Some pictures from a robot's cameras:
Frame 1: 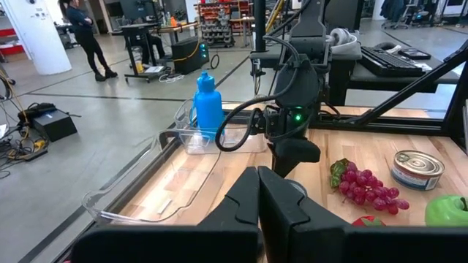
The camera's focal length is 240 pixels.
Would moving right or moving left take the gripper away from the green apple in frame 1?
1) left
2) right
1

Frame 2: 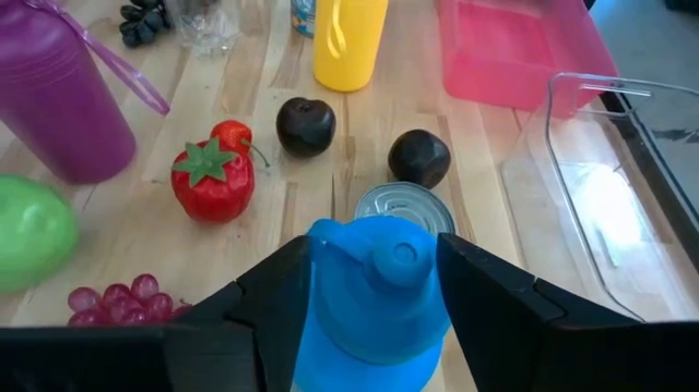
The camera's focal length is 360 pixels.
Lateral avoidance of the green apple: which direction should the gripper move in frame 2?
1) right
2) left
1

